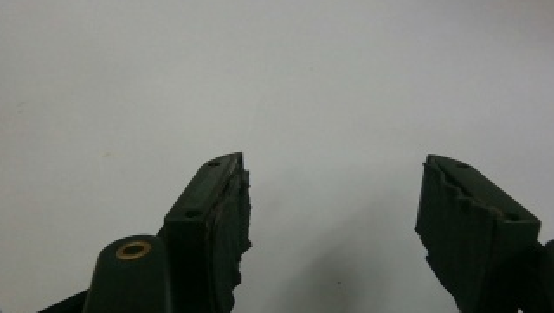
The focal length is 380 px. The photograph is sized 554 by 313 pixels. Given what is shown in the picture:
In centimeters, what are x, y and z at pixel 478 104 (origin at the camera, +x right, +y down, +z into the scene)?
(9.6, -2.5, 17.4)

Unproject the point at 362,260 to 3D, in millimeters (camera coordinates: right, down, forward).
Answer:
(31, 38, 133)

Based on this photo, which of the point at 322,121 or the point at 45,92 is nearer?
the point at 322,121

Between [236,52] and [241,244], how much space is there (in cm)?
13.3

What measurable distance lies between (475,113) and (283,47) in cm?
10.3

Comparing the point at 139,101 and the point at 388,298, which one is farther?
the point at 139,101

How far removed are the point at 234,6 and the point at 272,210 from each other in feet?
0.463

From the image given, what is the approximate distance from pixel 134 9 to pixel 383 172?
179 mm

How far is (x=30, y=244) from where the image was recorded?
144 millimetres

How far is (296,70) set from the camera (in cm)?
19.4

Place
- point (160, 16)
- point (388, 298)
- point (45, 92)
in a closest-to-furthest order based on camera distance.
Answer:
point (388, 298) → point (45, 92) → point (160, 16)

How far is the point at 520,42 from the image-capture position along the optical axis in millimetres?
199

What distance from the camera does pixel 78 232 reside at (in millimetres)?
146

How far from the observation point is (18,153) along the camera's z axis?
6.75 inches

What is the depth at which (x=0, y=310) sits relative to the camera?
0.130 meters

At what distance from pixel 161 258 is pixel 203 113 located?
12.0 centimetres

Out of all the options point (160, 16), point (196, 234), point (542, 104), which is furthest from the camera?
point (160, 16)

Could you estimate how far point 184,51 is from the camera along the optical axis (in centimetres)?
20.7

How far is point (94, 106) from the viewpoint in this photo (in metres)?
0.186

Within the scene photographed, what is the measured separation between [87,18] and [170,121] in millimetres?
104

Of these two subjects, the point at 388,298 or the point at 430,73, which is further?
the point at 430,73

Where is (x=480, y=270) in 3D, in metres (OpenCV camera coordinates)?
(0.041, 0.023, 0.072)

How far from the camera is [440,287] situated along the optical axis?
0.125 m
